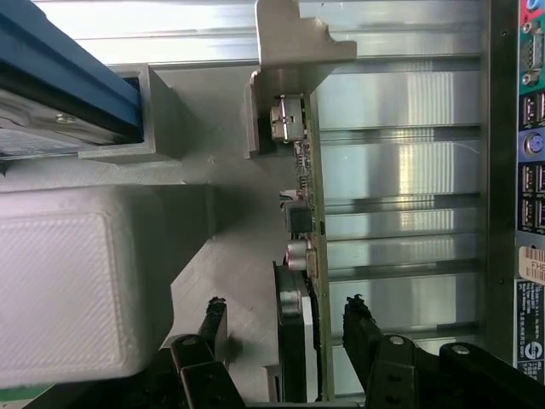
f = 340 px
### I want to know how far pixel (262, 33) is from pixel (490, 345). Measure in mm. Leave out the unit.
212

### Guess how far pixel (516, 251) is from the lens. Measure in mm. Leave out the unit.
182

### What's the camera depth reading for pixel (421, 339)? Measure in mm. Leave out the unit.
203

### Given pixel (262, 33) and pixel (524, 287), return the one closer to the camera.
pixel (262, 33)

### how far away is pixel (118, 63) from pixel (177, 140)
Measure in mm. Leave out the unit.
57

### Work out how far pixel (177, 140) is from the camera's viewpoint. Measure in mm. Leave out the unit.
175

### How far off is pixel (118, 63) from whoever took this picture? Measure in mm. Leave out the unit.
184

